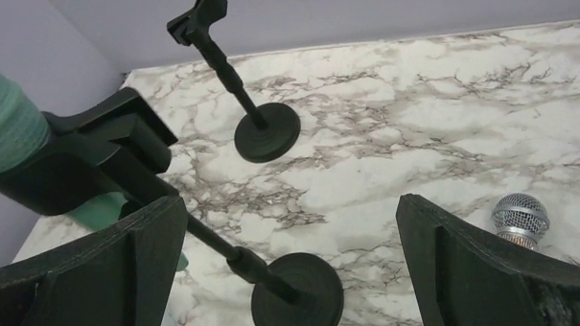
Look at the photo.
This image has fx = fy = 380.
Relative to the gripper, which way, left or right in the camera view, is the teal microphone's sideways misalignment?
left

Would panning the wrist camera slightly right bring the teal microphone nearer the image centre?
no

